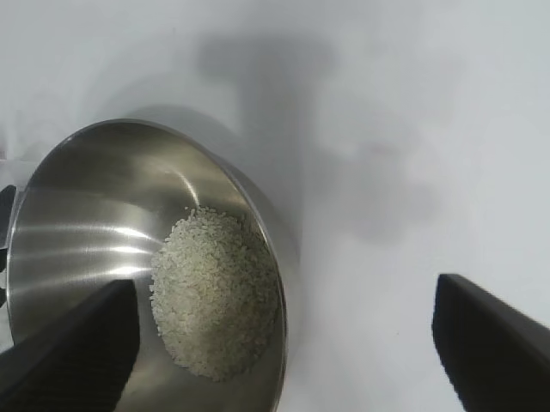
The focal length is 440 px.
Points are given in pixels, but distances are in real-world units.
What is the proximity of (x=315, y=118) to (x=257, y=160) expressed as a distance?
49 millimetres

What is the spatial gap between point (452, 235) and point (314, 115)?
0.364 feet

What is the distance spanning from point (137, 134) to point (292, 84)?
0.104m

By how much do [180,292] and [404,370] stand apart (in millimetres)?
157

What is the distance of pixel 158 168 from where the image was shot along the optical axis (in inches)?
11.97

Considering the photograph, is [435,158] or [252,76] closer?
[435,158]

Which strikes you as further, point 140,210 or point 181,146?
point 140,210

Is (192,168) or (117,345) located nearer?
(117,345)

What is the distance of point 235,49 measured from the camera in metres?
0.309

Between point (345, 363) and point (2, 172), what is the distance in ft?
1.105

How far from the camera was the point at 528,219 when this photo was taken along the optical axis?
0.237 m

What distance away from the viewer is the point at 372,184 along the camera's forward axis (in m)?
0.269

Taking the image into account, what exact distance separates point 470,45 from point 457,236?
0.353ft

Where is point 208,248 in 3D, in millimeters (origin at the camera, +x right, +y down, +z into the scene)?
(-49, 37, 308)

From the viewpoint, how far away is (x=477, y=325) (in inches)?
3.88

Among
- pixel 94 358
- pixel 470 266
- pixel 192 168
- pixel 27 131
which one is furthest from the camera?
pixel 27 131

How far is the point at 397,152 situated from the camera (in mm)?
264

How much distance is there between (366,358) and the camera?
268 millimetres

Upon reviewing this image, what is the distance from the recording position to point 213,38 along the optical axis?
31.6 centimetres

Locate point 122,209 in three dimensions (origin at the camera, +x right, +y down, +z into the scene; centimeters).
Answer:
(-11.0, 0.9, 31.3)

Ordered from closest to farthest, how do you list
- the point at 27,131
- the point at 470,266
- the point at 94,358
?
the point at 94,358 → the point at 470,266 → the point at 27,131

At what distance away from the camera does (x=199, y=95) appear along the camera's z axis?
319 millimetres

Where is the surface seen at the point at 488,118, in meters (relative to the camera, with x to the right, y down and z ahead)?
(0.116, -0.043, 0.246)
